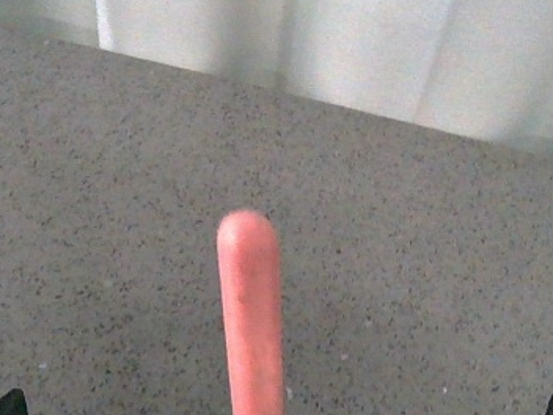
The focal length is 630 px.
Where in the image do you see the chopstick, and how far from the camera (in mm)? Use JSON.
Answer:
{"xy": [250, 401], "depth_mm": 88}

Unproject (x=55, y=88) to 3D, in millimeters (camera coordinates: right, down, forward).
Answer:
(-141, -76, 398)

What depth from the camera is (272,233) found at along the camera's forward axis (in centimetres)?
8.2

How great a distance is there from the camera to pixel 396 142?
0.394 m

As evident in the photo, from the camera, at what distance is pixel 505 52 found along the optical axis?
0.369 m

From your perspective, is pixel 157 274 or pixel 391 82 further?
pixel 391 82

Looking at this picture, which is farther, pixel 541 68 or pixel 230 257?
pixel 541 68

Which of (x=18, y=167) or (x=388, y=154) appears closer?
(x=18, y=167)

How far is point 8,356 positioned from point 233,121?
194 millimetres

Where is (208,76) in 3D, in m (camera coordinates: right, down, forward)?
(-0.046, -0.086, 0.419)

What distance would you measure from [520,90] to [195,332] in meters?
0.244

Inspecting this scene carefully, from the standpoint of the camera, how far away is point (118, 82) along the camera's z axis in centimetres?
40.8

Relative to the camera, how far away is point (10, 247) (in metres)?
0.316

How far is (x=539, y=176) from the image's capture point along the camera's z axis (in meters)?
0.387

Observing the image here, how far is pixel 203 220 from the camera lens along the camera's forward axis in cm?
34.0

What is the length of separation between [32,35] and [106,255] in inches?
7.96

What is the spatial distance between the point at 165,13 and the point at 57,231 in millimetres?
160

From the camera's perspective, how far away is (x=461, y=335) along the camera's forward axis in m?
0.310
